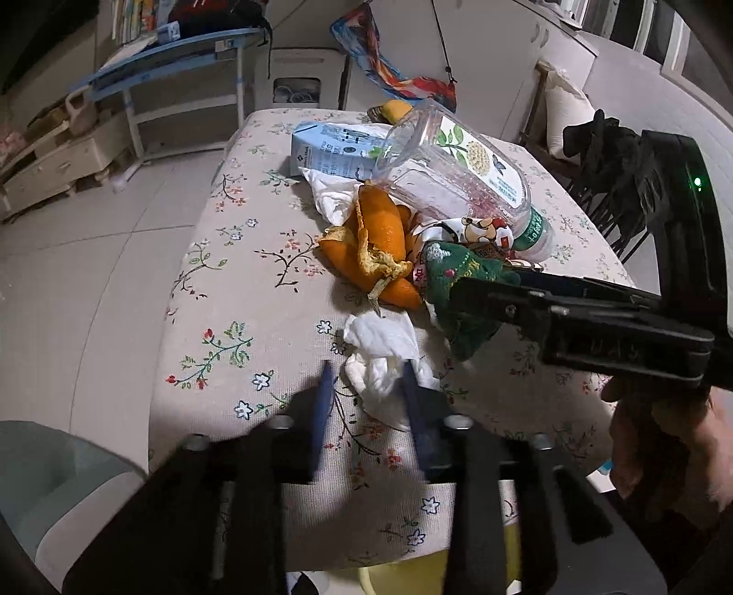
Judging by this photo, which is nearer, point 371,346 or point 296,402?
point 296,402

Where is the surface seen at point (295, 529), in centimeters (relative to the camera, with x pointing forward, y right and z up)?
(9.0, -3.0, -10.2)

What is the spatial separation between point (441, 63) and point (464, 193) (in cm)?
115.0

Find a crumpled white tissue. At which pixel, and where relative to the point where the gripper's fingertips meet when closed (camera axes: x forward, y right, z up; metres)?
[383, 362], offset (0.004, 0.009, 0.003)

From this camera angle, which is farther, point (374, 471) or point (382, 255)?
point (382, 255)

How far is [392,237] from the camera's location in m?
0.152

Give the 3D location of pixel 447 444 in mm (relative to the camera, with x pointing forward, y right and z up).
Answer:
(74, 25, -44)

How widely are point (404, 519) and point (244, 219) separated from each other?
21.7 cm

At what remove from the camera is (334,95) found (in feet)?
3.087

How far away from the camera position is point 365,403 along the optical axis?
131 mm

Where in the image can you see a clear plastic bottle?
[454,170]

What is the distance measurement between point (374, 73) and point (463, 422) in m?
1.175

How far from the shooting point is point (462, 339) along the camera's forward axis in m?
0.147

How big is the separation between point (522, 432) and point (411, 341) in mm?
87

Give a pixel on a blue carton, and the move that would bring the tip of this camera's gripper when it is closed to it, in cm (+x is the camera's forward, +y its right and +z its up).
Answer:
(330, 151), offset (8.0, -2.8, 15.5)

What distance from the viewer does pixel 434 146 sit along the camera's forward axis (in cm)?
13.2

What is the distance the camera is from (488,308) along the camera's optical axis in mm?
119

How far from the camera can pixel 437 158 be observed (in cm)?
13.7

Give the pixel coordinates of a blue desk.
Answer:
(183, 51)

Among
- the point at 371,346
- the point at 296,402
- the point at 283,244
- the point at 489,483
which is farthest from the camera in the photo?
the point at 283,244

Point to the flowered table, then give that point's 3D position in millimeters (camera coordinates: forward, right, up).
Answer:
(248,284), at (163, -71, 8)

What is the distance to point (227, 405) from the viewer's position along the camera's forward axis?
4.67 inches
